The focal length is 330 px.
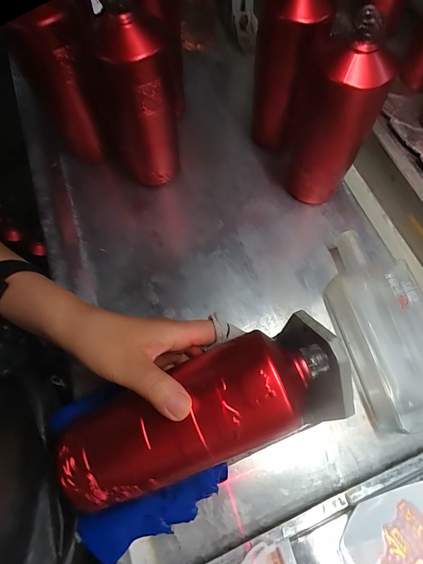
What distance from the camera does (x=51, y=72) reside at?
15.23 inches

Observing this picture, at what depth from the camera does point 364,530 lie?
0.30 m

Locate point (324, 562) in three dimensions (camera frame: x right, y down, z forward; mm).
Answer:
(104, 256, 297)

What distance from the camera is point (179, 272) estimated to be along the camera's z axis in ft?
1.41

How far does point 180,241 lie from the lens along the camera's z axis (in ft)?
1.49

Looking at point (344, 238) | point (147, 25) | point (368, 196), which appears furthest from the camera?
point (368, 196)

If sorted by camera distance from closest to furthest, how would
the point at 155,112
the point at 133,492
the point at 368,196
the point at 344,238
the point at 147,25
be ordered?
the point at 133,492 → the point at 147,25 → the point at 155,112 → the point at 344,238 → the point at 368,196

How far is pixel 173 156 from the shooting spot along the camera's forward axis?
46.5 centimetres

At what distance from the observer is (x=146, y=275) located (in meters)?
0.43

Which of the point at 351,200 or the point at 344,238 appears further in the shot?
the point at 351,200

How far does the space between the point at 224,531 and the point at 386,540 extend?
15.3 cm

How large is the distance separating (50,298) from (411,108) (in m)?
0.62

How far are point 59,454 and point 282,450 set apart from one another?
0.21 meters

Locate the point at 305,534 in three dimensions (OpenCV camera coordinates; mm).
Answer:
(87, 233, 303)

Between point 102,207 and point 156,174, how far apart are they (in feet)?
0.30

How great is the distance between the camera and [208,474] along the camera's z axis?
289 mm

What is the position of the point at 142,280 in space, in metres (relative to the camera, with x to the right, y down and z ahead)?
(-0.085, -0.002, 0.420)

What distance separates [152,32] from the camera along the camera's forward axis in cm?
32.7

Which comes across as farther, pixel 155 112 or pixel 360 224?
pixel 360 224

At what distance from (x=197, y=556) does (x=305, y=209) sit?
0.42 metres

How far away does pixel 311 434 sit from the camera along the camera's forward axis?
348 millimetres

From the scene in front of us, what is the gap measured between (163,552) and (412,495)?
0.24 metres

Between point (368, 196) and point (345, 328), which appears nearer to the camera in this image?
point (345, 328)
